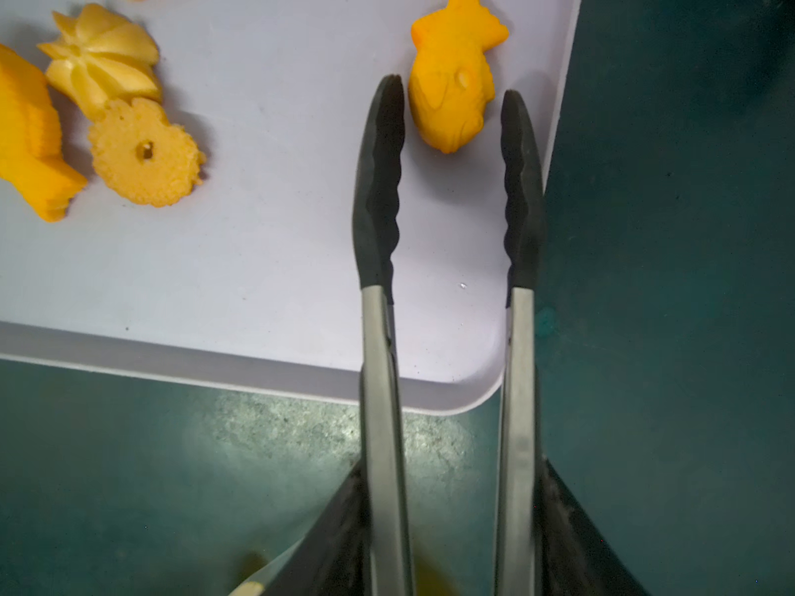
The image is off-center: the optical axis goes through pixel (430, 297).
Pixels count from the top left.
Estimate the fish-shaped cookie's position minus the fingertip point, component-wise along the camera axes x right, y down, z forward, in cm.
0.0, -12.8, 4.3
